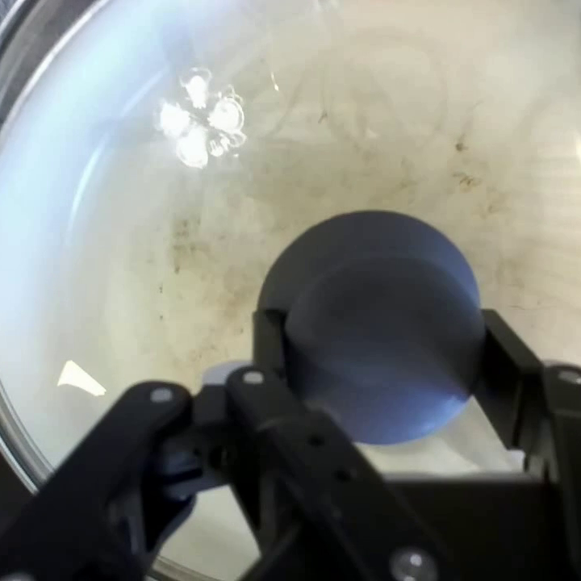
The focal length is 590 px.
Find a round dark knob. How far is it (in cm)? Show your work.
Position in the image: (382, 336)
Opposite edges: (286, 248), (471, 395)
Span in pixels = sqrt((471 - 286)**2 + (395 - 248)**2) = 236 px
Real span ~ 6.3 cm
Distance from the camera = focal length * real span / span in pixels = 590 * 6.3 / 236 = 15.8 cm
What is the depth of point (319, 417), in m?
0.10
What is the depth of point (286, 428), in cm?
9.9
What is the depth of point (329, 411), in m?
0.15
